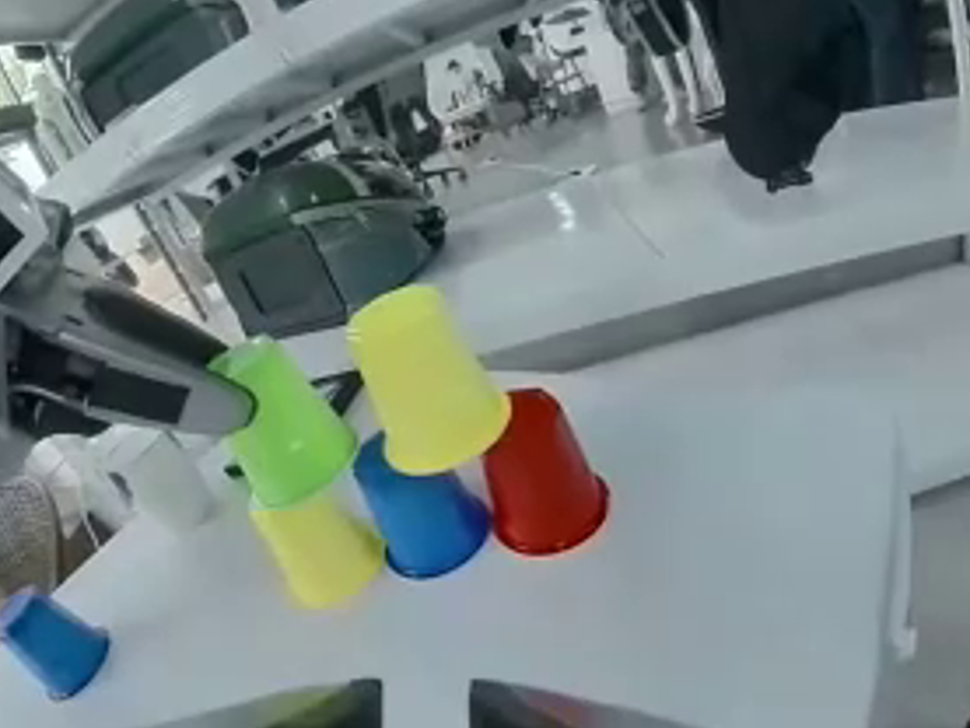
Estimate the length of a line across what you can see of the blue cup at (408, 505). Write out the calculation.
True size: about 5.8 cm
Opposite edges: (371, 520), (462, 484)
Apparent size = sqrt((462 - 371)^2 + (520 - 484)^2) = 98 px
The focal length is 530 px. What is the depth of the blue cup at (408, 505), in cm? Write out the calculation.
Distance = focal length * true size / apparent size = 530 * 5.8 / 98 = 31.4 cm
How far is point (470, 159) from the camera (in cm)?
398.1
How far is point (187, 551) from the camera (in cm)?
45.3
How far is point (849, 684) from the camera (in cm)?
16.4
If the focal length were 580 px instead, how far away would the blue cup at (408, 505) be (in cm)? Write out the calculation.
Distance = focal length * true size / apparent size = 580 * 5.8 / 98 = 34.3 cm
